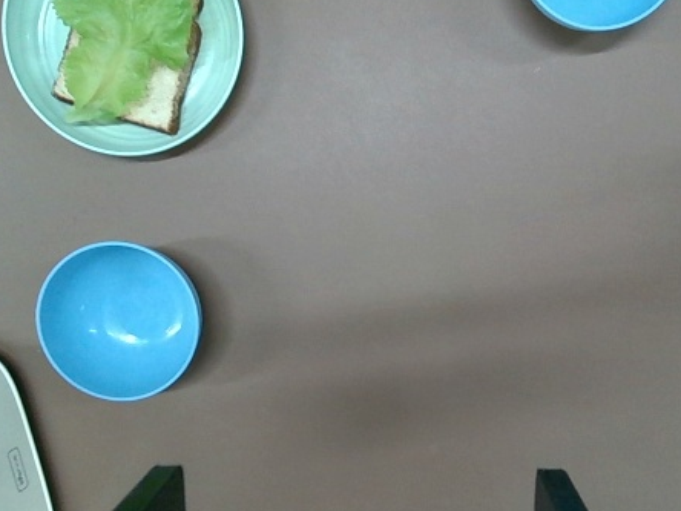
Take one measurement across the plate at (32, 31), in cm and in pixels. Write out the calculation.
True span: about 19.4 cm
Edges: (2, 32), (243, 32)
Span in the image = 243 - 2 = 241 px
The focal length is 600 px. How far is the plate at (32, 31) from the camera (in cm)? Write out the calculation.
Depth = focal length * true span / span in the image = 600 * 19.4 / 241 = 48.3 cm
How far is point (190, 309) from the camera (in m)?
0.514
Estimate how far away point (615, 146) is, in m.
0.521
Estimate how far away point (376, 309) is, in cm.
53.8
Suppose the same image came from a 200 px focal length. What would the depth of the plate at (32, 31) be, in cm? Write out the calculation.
Depth = focal length * true span / span in the image = 200 * 19.4 / 241 = 16.1 cm
